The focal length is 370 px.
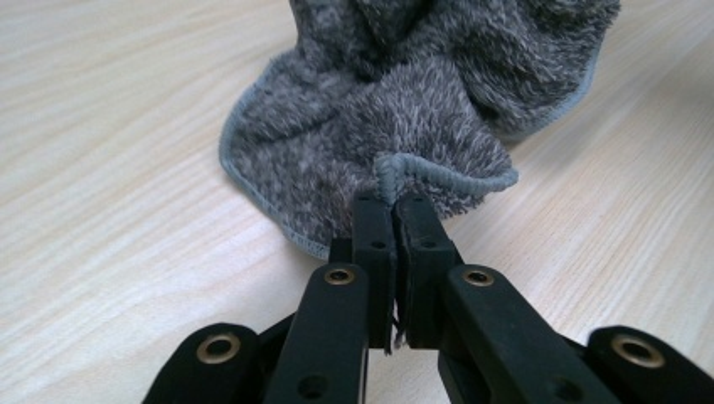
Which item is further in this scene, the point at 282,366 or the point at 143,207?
the point at 143,207

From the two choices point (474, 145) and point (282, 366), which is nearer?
point (282, 366)

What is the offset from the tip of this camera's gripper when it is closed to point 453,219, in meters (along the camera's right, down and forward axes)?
(0.037, 0.001, 0.062)

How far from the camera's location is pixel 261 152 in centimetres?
17.9

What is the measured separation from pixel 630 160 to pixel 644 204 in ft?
0.10

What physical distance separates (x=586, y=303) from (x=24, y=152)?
0.27 meters

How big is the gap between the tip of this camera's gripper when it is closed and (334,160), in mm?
52

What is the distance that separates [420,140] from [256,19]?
0.571 ft

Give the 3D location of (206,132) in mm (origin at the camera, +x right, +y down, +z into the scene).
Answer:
(-80, -37, 193)

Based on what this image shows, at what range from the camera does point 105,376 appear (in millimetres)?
128

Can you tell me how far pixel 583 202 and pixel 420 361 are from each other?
0.12 meters

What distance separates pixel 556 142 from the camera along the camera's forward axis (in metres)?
0.21

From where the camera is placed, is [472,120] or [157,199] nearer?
[472,120]

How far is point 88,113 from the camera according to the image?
0.632 feet

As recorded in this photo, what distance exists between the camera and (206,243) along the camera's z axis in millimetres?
159

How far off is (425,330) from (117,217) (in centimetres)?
14.8

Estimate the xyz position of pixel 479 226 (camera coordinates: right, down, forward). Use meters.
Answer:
(0.058, 0.012, 0.175)

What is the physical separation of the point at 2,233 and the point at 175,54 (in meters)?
0.13

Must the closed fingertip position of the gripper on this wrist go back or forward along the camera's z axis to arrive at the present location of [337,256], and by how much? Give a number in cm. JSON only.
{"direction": "back", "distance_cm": 2.5}

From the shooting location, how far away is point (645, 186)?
19.7 cm

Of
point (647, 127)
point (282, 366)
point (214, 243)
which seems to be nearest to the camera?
point (282, 366)

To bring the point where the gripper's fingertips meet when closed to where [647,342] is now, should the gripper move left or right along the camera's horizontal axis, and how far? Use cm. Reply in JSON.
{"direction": "right", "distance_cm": 3.6}

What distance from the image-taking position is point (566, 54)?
164 mm

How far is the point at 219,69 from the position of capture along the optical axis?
0.22m

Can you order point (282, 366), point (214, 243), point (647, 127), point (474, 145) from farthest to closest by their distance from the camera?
1. point (647, 127)
2. point (214, 243)
3. point (474, 145)
4. point (282, 366)

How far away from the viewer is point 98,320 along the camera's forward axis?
0.14 m

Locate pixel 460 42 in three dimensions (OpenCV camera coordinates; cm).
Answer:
(4.7, -7.3, 16.6)
